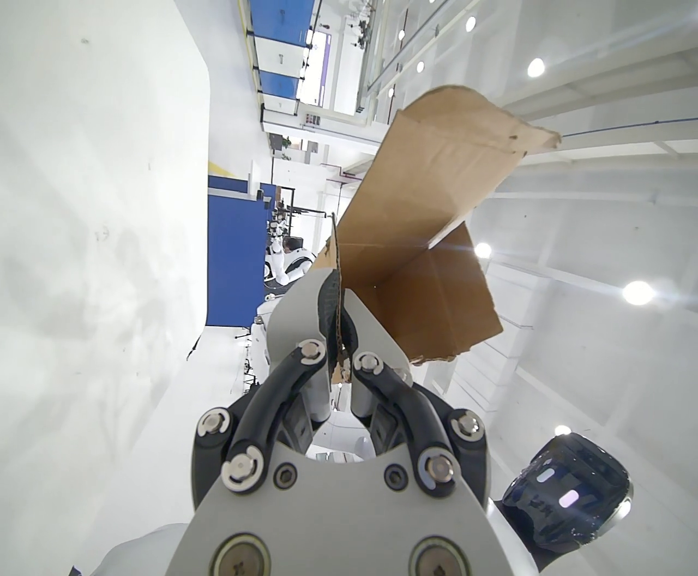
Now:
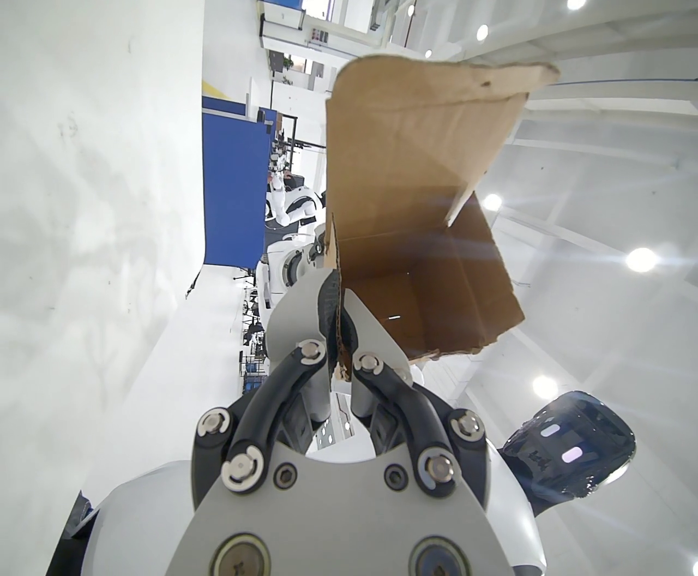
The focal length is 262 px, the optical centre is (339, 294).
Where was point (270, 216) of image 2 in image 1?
[270, 276]
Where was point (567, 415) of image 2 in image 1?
[564, 458]
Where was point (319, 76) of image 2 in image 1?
[314, 151]
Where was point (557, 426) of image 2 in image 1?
[552, 470]
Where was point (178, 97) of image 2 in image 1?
[187, 193]
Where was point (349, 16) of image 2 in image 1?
[337, 101]
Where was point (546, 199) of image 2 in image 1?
[534, 243]
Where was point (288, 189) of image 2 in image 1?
[287, 251]
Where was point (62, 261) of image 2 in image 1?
[89, 334]
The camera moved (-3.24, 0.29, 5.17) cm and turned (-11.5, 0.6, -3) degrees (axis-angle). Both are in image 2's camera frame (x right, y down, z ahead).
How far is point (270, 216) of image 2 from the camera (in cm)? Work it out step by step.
Same point in image 1: (270, 276)
Lens distortion: small
Corrected for the turn = (270, 276) rotated by (11.5, -0.6, 3) degrees = (267, 218)
Parallax in x = 267 - 270 = -3 px, too small to triangulate
Estimated depth ≈ 244.2 cm
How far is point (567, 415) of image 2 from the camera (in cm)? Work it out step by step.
Same point in image 1: (564, 458)
Lens distortion: too large to triangulate
Estimated depth ≈ 47.4 cm
